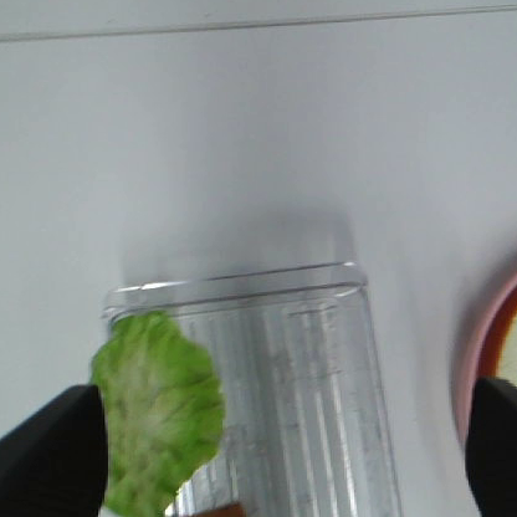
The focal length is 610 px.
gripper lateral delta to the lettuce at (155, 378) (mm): left: 65
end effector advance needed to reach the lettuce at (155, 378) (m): 0.180
